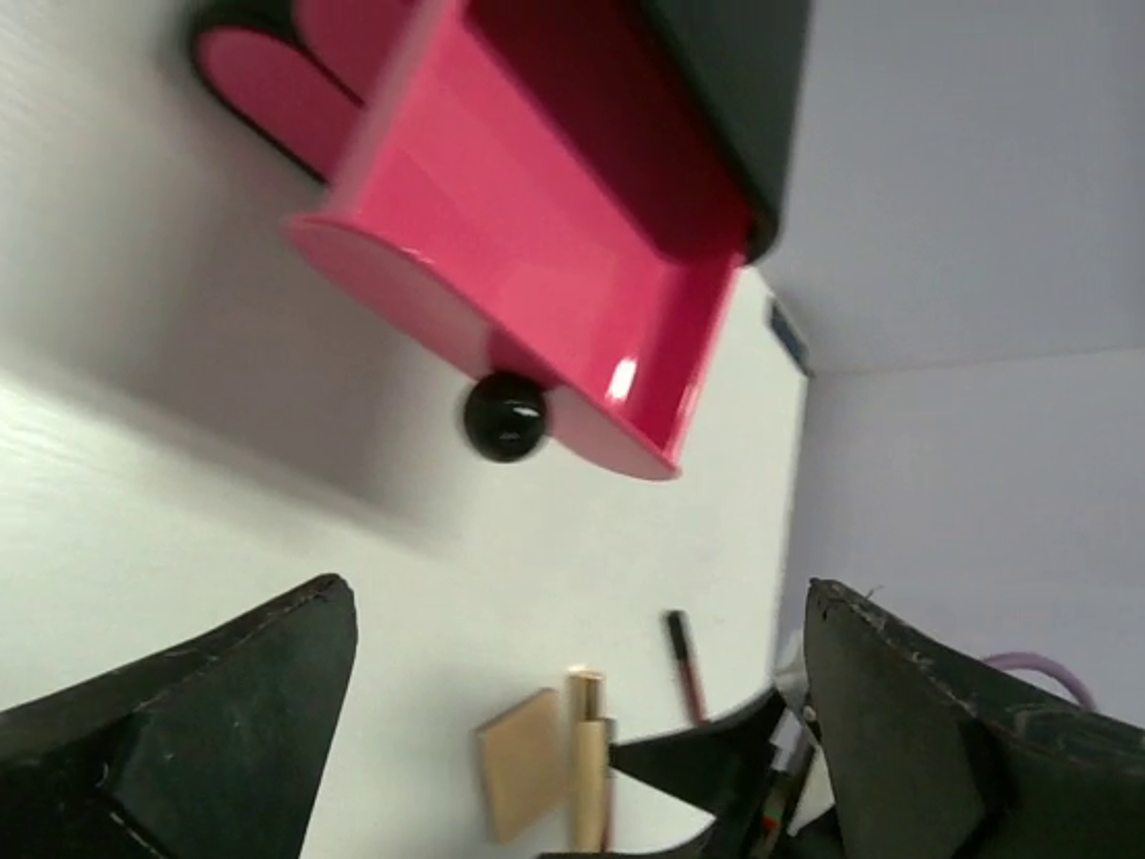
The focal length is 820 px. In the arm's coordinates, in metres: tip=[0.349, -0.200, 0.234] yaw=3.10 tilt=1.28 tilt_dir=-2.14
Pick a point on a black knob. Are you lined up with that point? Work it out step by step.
Black knob: at (504, 404)
Going straight down, the gripper lands at: (12, 587)
Gap right in the picture ≈ 0.074 m
Gap up in the picture ≈ 0.058 m
Picture right, in the arm's axes = (cos(yaw), sin(yaw)) = (cos(3.10), sin(3.10)) = (-0.999, 0.042)
Picture up, in the arm's axes = (-sin(yaw), cos(yaw)) = (-0.042, -0.999)
Move = gap right · picture right + gap up · picture up = 0.074 · (-0.999, 0.042) + 0.058 · (-0.042, -0.999) = (-0.076, -0.055) m
Target = tip + move = (0.349, -0.200) + (-0.076, -0.055) = (0.273, -0.255) m
Length of the move = √((-0.076)² + (-0.055)²) = 0.094 m
Lined up (within 0.02 m)? 0.094 ≥ 0.02, so no
